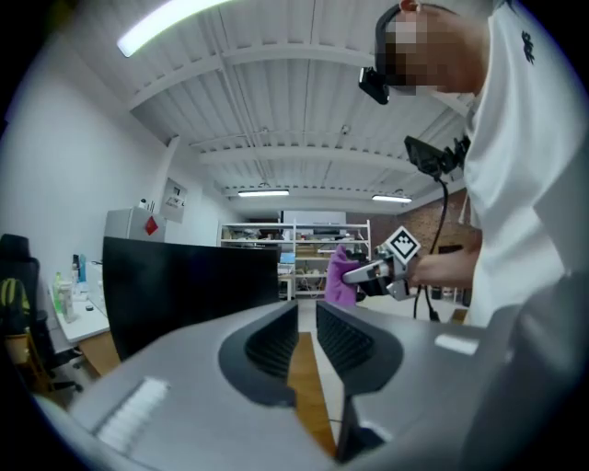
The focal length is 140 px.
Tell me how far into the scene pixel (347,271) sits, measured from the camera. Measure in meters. About 0.299 m
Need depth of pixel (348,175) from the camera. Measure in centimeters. About 275.9 cm
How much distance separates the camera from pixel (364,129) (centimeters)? About 153.9 cm
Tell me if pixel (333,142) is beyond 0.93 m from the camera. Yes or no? Yes
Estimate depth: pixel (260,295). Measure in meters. About 0.507 m
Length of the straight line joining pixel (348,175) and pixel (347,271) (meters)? About 2.961 m
